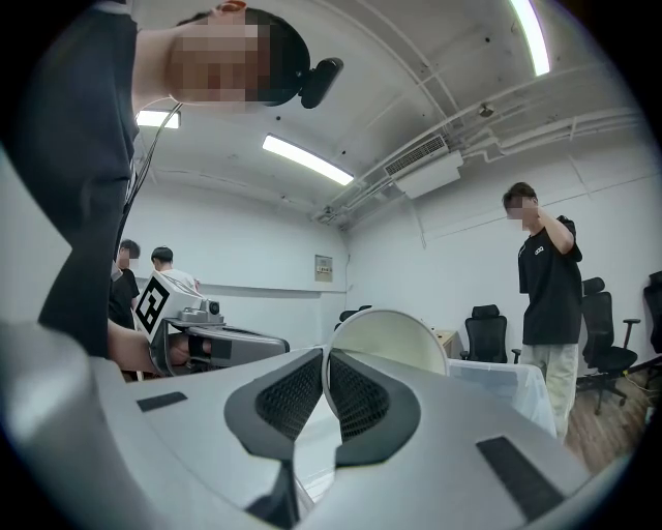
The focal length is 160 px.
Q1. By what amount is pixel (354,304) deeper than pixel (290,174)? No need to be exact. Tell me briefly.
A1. 1.0 meters farther.

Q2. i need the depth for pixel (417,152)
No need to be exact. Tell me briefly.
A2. Approximately 1.6 meters.

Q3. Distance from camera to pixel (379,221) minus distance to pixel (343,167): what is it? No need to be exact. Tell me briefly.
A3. Pixel (379,221) sits 0.7 meters further back.

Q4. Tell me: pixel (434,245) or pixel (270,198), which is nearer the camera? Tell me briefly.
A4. Pixel (434,245) is in front.

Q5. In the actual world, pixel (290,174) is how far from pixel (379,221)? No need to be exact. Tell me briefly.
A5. Somewhere around 1.9 meters.

